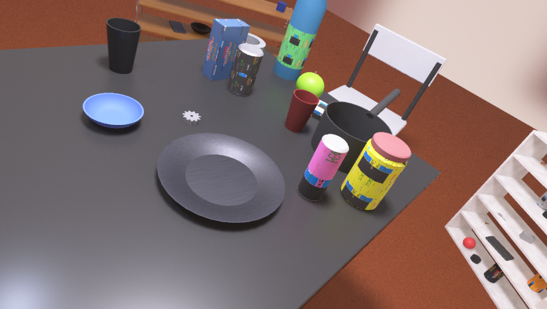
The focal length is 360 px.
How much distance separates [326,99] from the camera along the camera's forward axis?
1.104 m

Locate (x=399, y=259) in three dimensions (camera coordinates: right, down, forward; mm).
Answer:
(646, 540, 1834)

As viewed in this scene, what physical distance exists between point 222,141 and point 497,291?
184.9 cm

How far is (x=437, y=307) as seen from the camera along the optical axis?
1670mm

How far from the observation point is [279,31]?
7.529 ft

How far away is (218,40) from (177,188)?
1.484 feet

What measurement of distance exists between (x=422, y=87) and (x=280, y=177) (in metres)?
1.516

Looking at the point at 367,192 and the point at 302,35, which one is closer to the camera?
the point at 367,192

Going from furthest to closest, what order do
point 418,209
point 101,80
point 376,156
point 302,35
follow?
point 418,209, point 302,35, point 101,80, point 376,156

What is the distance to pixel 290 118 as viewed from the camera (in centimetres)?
87.4

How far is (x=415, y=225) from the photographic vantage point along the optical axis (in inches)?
82.50

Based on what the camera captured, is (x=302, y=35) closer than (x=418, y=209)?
Yes

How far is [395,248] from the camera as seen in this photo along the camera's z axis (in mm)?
1890

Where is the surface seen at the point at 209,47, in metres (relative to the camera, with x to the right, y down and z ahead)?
(-0.165, -0.278, 0.927)

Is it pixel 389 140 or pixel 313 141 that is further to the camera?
pixel 313 141

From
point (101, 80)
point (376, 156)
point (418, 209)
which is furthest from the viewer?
point (418, 209)

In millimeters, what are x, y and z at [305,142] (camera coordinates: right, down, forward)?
(78, -29, 873)

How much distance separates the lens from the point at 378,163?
0.670 m

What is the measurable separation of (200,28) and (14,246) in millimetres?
2007

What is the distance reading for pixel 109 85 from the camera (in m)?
0.796

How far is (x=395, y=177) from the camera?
69.1cm

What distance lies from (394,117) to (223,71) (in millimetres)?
1355

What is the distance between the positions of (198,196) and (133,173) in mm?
119
